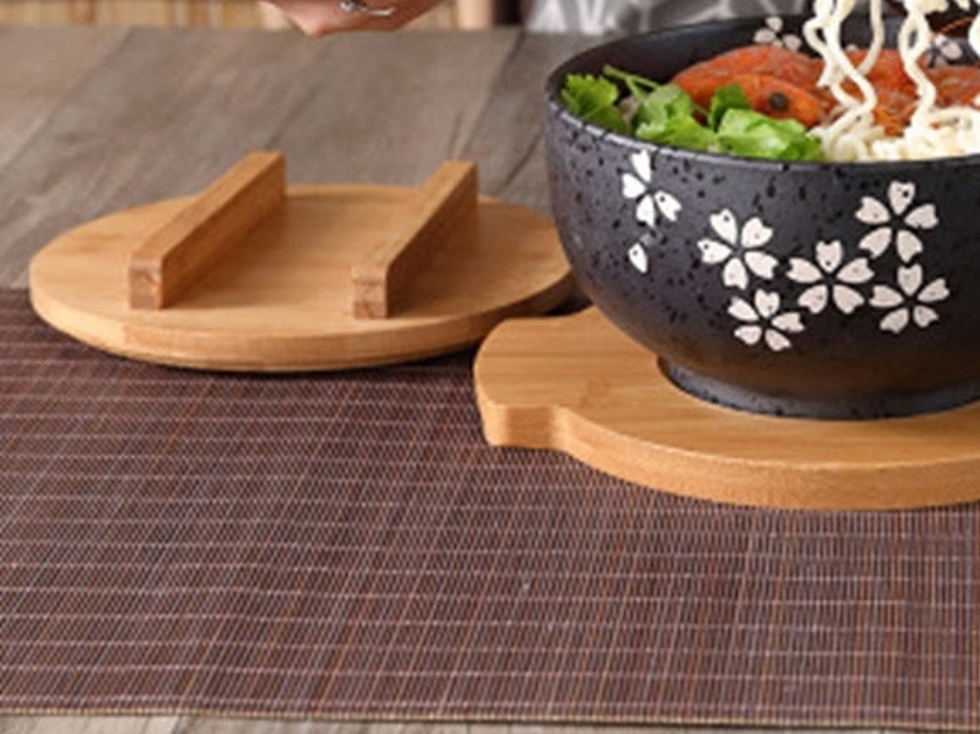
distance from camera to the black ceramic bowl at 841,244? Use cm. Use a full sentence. The distance from the camera to the black ceramic bowl at 841,244 is 91.6 cm.
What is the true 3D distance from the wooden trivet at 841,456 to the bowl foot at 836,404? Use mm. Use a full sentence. Going straight from the wooden trivet at 841,456 to the bowl foot at 836,404 covers 31 mm.
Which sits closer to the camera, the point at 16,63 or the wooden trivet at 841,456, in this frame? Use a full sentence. From the camera's viewpoint, the closer of the point at 16,63 and the wooden trivet at 841,456 is the wooden trivet at 841,456.
